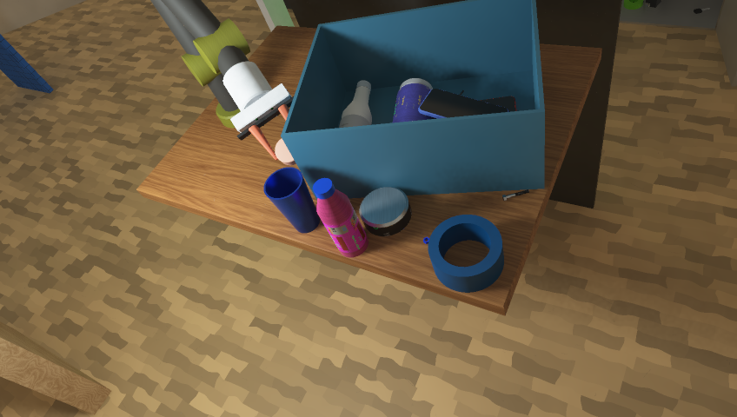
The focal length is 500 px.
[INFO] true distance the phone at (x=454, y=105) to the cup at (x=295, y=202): 332 millimetres
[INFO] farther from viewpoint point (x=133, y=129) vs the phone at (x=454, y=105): point (x=133, y=129)
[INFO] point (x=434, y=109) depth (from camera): 887 millimetres
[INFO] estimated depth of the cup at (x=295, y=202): 819 millimetres
